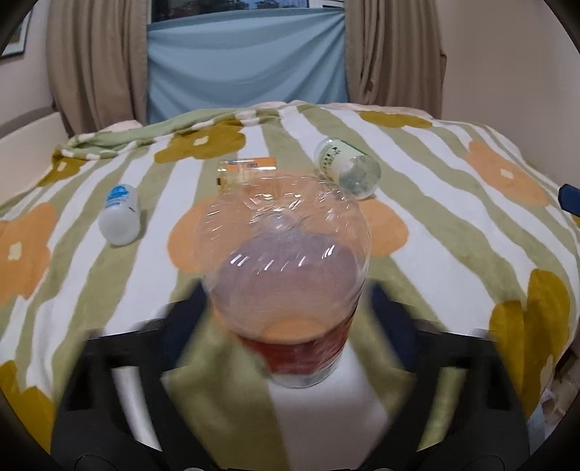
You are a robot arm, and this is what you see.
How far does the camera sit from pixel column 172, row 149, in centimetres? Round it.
51 cm.
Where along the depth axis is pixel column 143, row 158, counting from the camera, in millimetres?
482 mm.
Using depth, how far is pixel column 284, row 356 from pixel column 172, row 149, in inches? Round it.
23 in.
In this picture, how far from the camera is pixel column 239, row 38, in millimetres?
775 mm.
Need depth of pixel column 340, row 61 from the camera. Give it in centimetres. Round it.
88 cm.
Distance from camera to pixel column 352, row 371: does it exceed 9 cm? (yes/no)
Yes.
